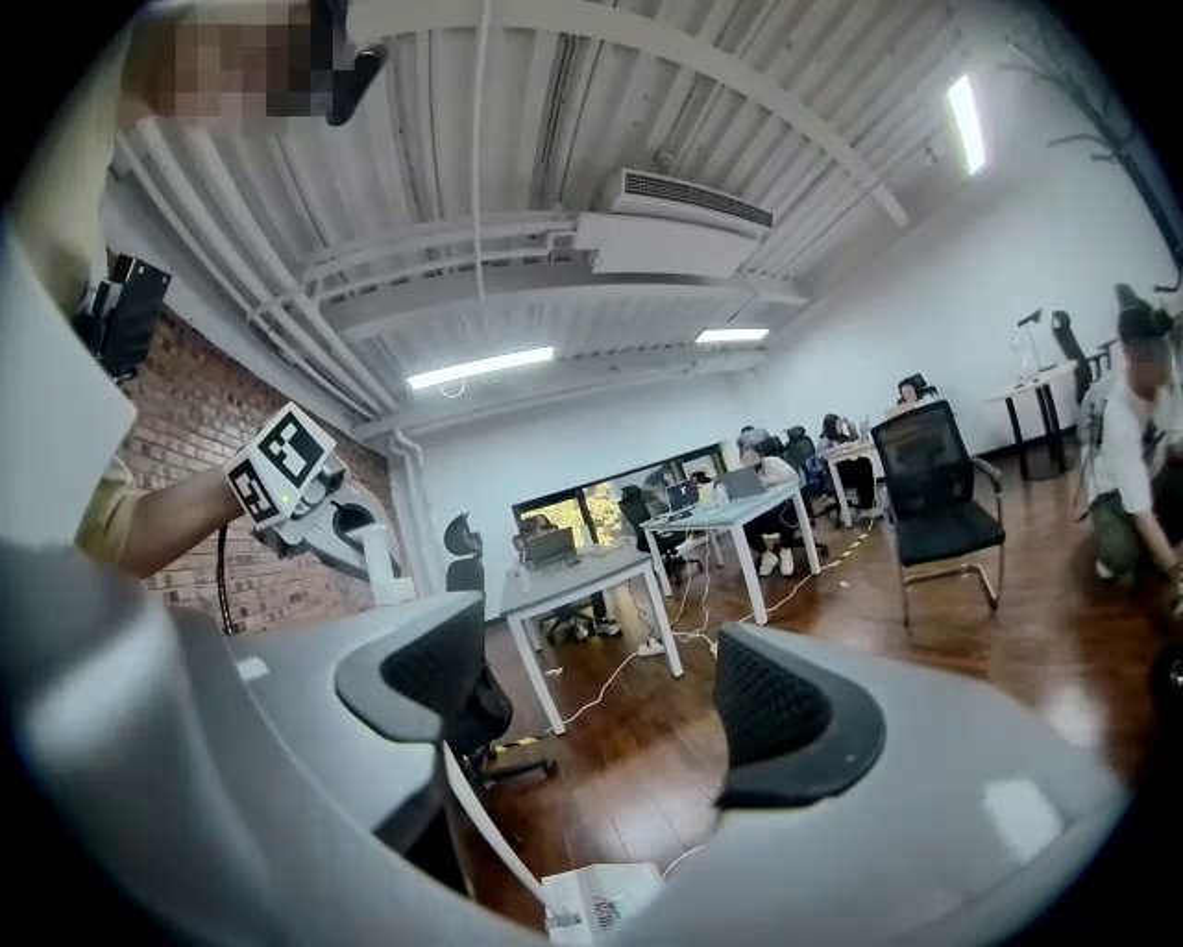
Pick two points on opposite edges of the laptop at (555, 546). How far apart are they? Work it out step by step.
True size ≈ 35.1 cm
Opposite edges: (525, 552), (573, 544)
Size in pixels = √((573 − 525)² + (552 − 544)²) = 49 px
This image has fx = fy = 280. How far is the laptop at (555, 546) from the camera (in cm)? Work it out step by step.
Distance = focal length × true size ÷ size in pixels = 280 × 35.1 ÷ 49 = 200.6 cm
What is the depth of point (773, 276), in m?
2.716
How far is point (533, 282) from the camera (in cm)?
178.6
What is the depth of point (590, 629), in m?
2.250
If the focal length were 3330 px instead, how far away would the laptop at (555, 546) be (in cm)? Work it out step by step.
Distance = focal length × true size ÷ size in pixels = 3330 × 35.1 ÷ 49 = 2385.4 cm
